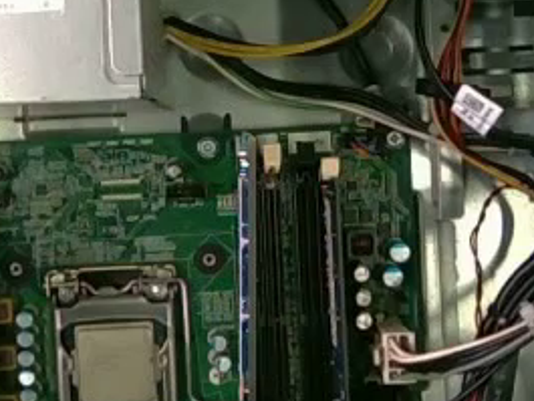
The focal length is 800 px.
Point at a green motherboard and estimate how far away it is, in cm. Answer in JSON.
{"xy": [35, 329], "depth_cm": 30.8}
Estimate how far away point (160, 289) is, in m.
0.31
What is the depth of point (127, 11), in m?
0.17
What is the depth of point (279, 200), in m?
0.30
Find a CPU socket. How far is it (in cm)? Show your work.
Pixel: (119, 357)
Edges: (57, 358), (182, 348)
Span in pixels = √((182 - 57)² + (358 - 348)²) = 125 px
True span ≈ 4.7 cm
Distance from the camera = focal length · true span / span in pixels = 800 · 4.7 / 125 = 30.1 cm
